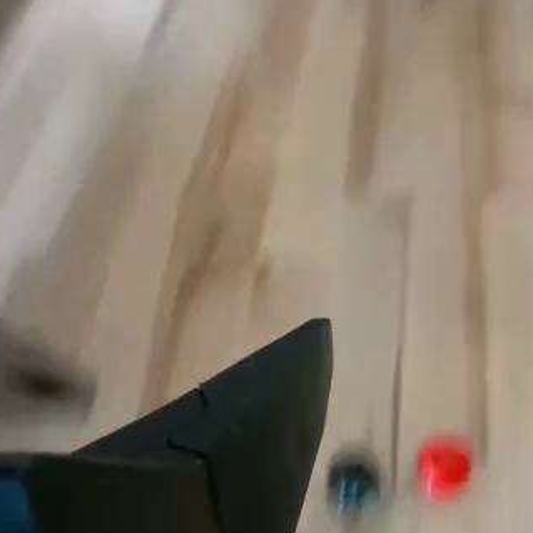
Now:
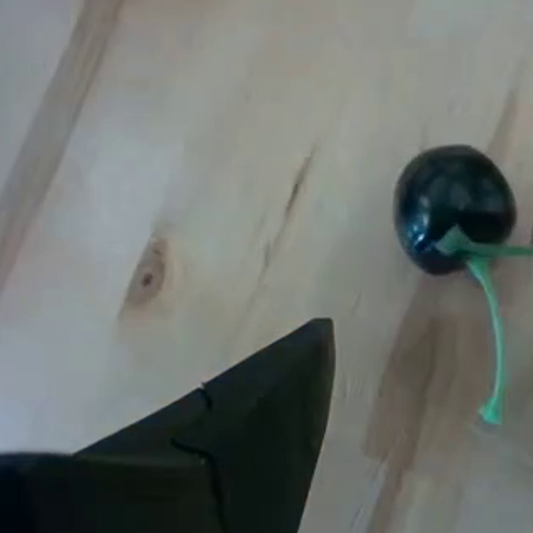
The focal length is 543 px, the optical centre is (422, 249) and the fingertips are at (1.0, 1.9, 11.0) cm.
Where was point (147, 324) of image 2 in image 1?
out of view
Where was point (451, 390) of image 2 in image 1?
out of view
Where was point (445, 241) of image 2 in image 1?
[352, 504]
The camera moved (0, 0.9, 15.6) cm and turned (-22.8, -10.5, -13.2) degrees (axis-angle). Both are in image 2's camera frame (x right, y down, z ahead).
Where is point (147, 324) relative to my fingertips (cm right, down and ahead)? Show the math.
Match in image 1: out of view, so can't triangulate
Depth by eye ≈ 12.4 cm
Right of the camera = (x − centre x) × depth ÷ focal length = (147 − 422) × 12.4 ÷ 543 = -6.3 cm
Down from the camera = (y − centre y) × depth ÷ focal length = (324 − 249) × 12.4 ÷ 543 = 1.7 cm
Offset = (right, down, depth) − fingertips = (-6.3, 1.7, 12.4) − (1.0, 1.9, 11.0) = (-7.3, -0.2, 1.4) cm
Is that point where the fingertips would close? no
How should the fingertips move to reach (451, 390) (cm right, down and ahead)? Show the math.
Match in image 1: out of view, so can't triangulate
Depth by eye ≈ 11.3 cm
Right of the camera = (x − centre x) × depth ÷ focal length = (451 − 422) × 11.3 ÷ 543 = 0.6 cm
Down from the camera = (y − centre y) × depth ÷ focal length = (390 − 249) × 11.3 ÷ 543 = 2.9 cm
Offset = (right, down, depth) − fingertips = (0.6, 2.9, 11.3) − (1.0, 1.9, 11.0) = (-0.4, 1.0, 0.3) cm
Is that point where the fingertips would close? maybe
